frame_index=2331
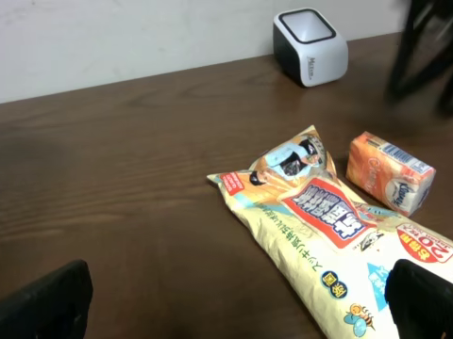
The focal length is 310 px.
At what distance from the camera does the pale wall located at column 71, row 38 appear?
0.516 m.
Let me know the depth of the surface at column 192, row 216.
0.309 m.
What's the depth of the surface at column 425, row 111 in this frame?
0.411 m.
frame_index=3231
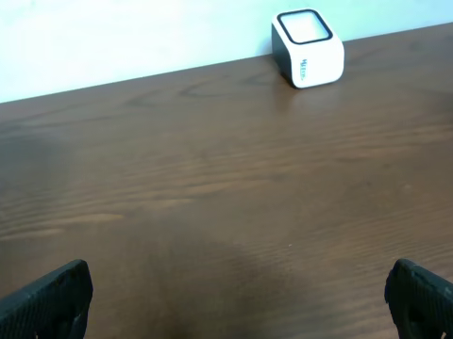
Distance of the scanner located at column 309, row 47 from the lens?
0.438 m.
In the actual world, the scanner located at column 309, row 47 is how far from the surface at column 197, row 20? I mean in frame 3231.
0.215 m.
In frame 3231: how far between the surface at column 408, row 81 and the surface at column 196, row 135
0.343 m.
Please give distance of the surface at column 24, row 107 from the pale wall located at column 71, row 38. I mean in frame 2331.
0.145 m.
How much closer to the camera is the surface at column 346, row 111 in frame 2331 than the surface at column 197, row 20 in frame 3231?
0.110 m.
